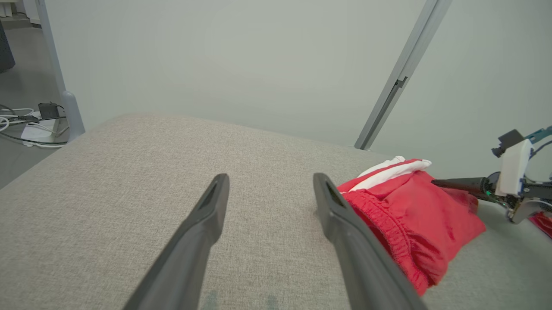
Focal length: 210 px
what is distance of the spot at pixel (208, 288) to the camera
Roughly is fine.
I'd estimate 6 inches.
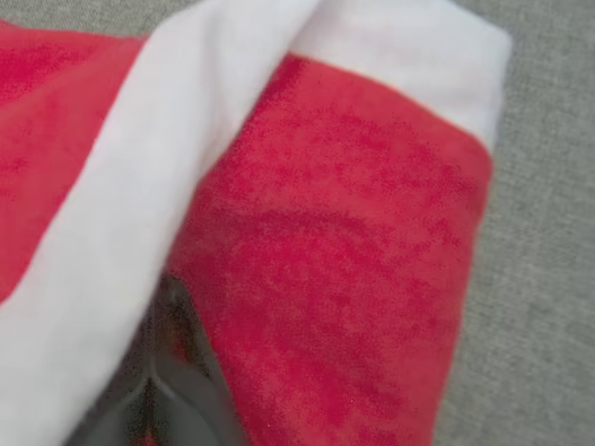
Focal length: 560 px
what is distance of the spot at pixel (519, 207) to the camera
Roughly is fine.
I'd estimate 6 inches.
